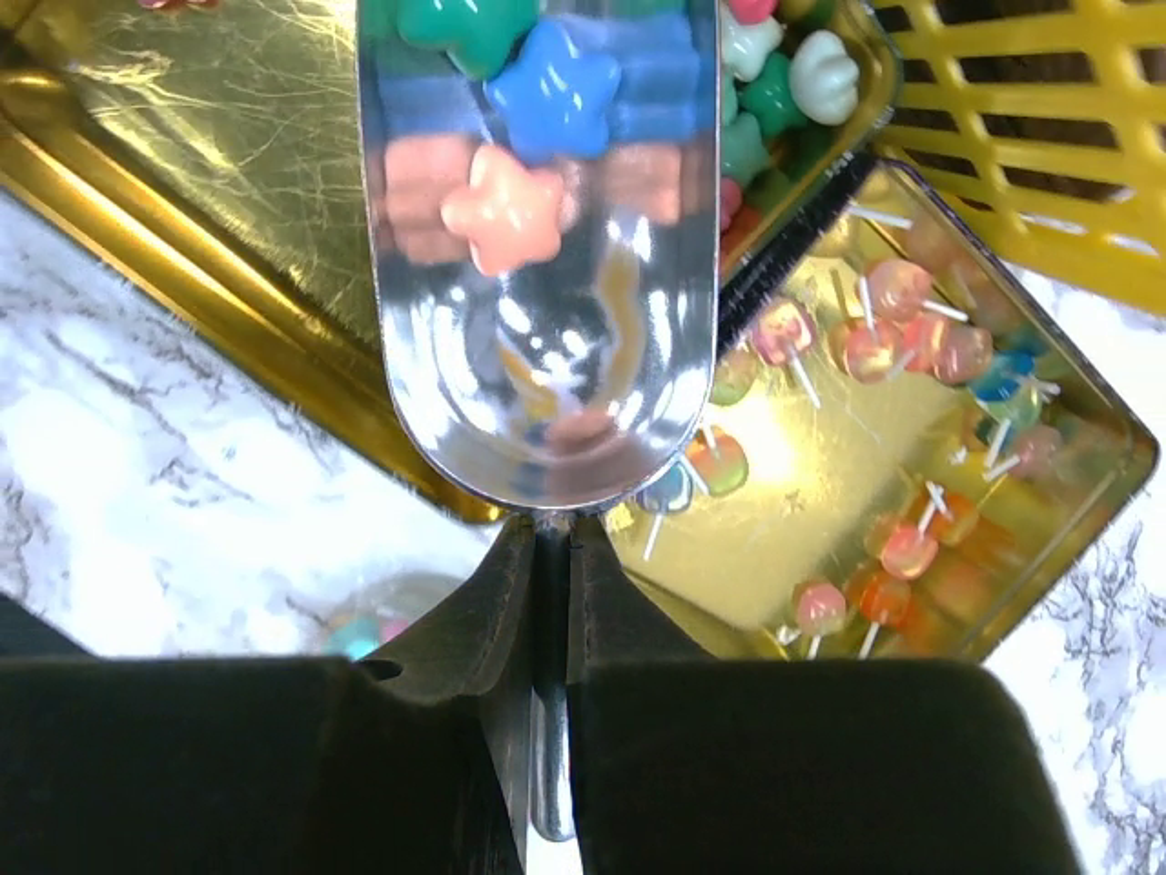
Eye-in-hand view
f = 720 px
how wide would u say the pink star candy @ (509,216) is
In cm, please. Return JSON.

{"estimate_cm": 2.0}

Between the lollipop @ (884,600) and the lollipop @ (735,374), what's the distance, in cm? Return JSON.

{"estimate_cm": 12.9}

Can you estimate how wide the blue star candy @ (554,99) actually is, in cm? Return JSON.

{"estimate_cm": 2.0}

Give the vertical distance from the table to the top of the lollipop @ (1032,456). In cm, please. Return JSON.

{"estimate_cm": 2.3}

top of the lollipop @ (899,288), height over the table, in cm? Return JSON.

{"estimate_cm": 1.5}

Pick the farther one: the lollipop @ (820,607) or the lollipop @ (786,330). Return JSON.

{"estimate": "lollipop @ (820,607)"}

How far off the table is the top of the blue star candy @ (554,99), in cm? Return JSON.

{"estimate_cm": 10.5}

